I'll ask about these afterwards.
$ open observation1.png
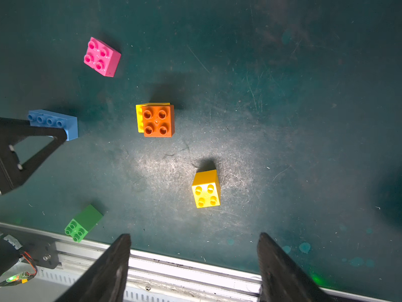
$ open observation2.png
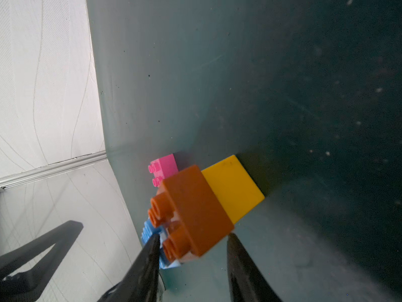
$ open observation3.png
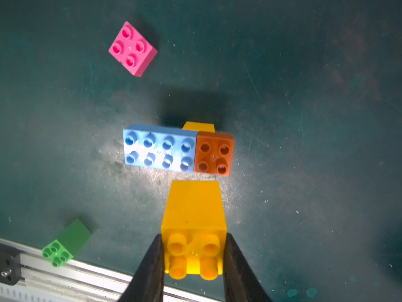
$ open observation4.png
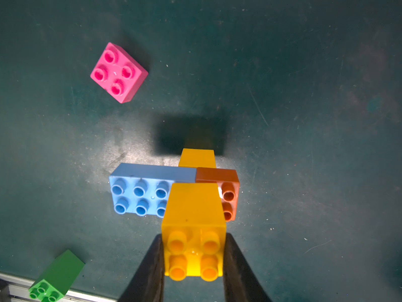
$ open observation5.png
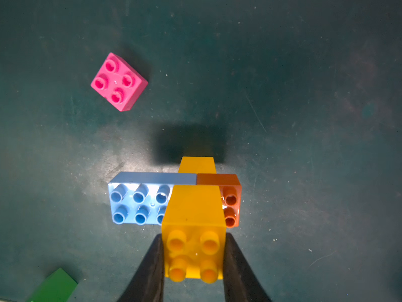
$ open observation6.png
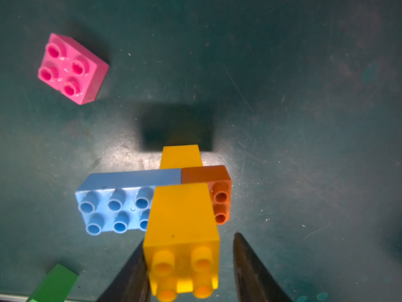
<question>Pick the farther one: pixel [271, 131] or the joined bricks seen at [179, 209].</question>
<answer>pixel [271, 131]</answer>
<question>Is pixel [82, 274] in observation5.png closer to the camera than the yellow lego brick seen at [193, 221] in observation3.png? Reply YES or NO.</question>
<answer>NO</answer>
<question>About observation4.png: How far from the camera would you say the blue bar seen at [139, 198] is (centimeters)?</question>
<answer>12.5 centimeters</answer>
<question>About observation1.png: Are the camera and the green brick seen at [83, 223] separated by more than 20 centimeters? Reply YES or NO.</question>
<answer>YES</answer>
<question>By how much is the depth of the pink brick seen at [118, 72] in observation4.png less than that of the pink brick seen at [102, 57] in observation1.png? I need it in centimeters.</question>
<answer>6.8 centimeters</answer>
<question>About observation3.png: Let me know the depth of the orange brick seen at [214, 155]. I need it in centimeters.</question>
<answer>14.8 centimeters</answer>
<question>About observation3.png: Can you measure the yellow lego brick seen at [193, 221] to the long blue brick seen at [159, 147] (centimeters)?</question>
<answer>7.7 centimeters</answer>
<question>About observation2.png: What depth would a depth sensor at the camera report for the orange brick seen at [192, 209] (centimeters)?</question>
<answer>8.3 centimeters</answer>
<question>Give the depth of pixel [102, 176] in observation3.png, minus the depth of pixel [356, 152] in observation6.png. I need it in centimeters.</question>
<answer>4.9 centimeters</answer>
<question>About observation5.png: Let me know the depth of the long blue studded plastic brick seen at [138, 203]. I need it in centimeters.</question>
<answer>11.4 centimeters</answer>
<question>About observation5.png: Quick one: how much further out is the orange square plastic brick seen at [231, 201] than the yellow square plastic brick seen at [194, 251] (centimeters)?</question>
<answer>3.7 centimeters</answer>
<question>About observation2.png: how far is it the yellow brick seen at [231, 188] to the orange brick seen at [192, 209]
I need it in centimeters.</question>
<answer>3.0 centimeters</answer>
